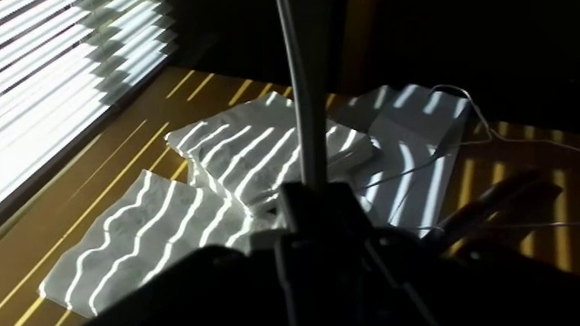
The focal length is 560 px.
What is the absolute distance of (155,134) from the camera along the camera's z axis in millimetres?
655

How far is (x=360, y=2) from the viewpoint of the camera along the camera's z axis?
1.10 metres

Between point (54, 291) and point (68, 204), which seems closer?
point (54, 291)

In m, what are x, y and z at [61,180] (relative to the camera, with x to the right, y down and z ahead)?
(-0.249, 0.019, 0.581)

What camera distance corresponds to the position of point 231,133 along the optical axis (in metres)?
0.63

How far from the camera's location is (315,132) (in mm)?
154

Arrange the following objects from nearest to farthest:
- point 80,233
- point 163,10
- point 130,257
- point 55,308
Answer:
point 55,308
point 130,257
point 80,233
point 163,10

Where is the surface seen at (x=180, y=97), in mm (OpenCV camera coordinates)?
(-145, -86, 722)

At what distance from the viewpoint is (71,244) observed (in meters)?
0.51

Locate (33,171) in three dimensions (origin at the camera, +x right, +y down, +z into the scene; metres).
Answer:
(-0.277, 0.009, 0.572)

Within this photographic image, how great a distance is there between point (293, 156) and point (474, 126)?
0.23 meters

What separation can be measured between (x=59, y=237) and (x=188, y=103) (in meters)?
0.26

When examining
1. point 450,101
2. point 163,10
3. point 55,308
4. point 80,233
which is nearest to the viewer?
point 55,308

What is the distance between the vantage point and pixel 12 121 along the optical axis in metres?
0.54

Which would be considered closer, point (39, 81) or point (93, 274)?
point (93, 274)

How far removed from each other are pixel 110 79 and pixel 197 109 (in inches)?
4.57

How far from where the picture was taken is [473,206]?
0.53m

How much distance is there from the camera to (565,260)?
0.52 meters

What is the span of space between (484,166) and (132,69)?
1.460 feet

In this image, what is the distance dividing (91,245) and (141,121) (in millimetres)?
219

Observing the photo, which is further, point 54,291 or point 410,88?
point 410,88

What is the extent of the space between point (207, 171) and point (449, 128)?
0.913 feet

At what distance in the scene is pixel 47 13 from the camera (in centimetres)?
55.3
